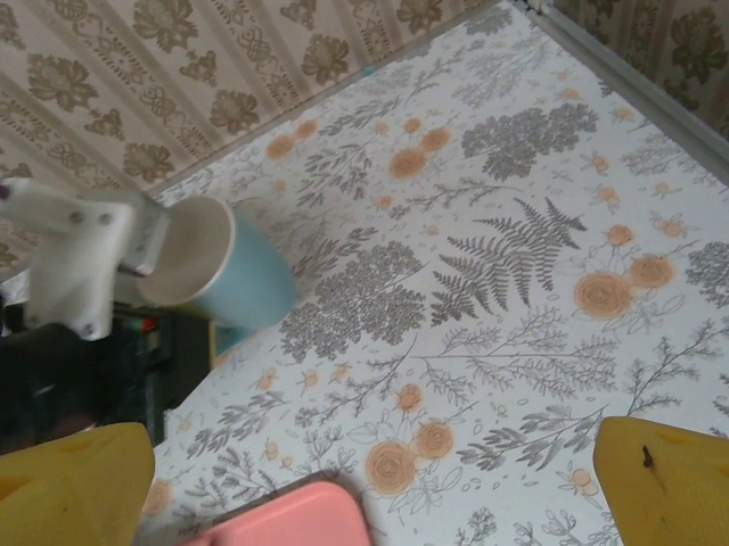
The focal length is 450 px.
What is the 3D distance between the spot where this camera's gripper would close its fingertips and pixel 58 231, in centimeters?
21.2

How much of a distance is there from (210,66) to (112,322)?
16.84 inches

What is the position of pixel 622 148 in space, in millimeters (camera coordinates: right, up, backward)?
(235, 115, -406)

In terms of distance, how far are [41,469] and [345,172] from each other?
1.518 feet

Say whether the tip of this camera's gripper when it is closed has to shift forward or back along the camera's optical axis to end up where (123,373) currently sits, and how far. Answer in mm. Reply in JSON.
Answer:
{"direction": "forward", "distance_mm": 132}

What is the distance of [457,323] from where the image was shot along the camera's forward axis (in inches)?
15.03

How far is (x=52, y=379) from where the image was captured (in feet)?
0.64

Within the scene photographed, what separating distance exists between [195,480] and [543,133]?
467mm

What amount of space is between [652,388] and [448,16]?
0.52m

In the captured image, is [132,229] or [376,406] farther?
[376,406]

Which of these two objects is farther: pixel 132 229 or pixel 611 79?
pixel 611 79

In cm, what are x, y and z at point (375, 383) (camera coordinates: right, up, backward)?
(0.6, -9.5, -38.1)

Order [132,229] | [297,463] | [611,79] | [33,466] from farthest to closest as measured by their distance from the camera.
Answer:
1. [611,79]
2. [297,463]
3. [132,229]
4. [33,466]

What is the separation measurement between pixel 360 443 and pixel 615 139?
360 millimetres

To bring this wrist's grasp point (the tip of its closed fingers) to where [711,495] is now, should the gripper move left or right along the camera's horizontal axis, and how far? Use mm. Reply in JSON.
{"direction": "right", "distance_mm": 48}

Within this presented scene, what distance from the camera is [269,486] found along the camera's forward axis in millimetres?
370

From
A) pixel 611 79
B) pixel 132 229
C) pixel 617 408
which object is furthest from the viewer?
pixel 611 79

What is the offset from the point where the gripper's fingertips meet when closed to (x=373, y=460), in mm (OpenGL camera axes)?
(3, -114, -260)

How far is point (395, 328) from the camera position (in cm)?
39.9

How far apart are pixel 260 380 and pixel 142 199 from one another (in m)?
0.24

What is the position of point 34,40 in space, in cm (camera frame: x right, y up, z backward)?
(-35.2, 24.6, -46.5)

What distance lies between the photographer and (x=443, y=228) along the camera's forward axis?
43.1 centimetres

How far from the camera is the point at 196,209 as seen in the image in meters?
0.32

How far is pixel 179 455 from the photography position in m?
0.41

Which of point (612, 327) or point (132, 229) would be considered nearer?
point (132, 229)

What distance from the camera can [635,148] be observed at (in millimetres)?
402

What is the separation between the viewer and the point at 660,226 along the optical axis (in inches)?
14.24
